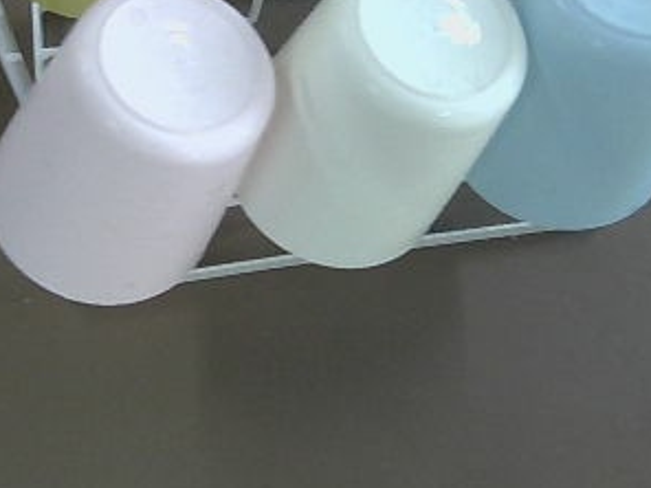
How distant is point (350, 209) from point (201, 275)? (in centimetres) ~12.0 centimetres
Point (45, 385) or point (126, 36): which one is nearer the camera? point (126, 36)
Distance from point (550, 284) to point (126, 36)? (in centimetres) ~22.9 centimetres
